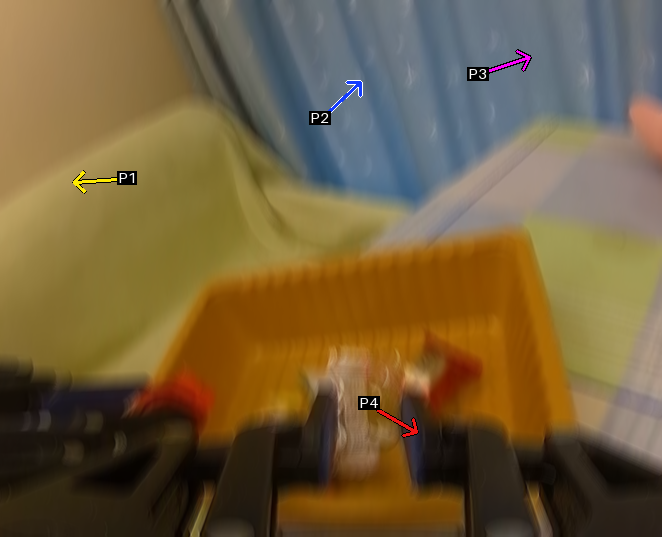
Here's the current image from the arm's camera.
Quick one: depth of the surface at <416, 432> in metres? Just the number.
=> 0.102
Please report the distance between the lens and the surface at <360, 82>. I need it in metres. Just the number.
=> 1.004
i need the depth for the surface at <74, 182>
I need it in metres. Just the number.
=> 1.030
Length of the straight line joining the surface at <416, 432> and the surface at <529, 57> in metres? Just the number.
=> 0.721
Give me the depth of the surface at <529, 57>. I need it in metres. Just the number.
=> 0.651
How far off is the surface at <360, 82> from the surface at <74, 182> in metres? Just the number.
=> 0.715
